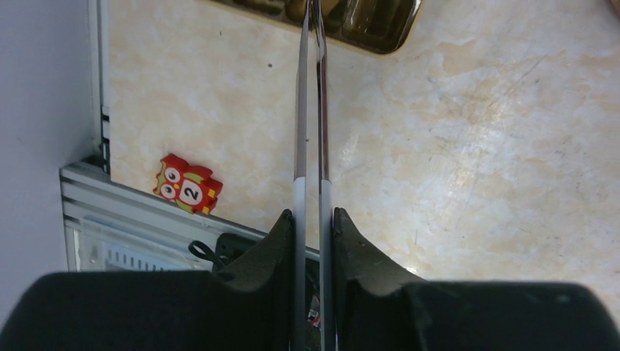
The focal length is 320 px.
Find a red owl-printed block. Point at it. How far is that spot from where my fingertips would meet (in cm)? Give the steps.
Where the fingertips would meet: pixel (315, 216), depth ≈ 14.9 cm
Red owl-printed block: pixel (188, 188), depth ≈ 34.7 cm
Ahead = object depth - fingertip depth = 34.7 - 14.9 = 19.8 cm
Right of the fingertips ≈ -14.0 cm
Down from the fingertips ≈ -0.5 cm
Distance = √(ahead² + right² + down²) = √(19.8² + (-14.0)² + (-0.5)²) = 24.3 cm
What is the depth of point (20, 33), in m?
0.29
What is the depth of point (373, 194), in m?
0.34
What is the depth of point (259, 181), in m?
0.35
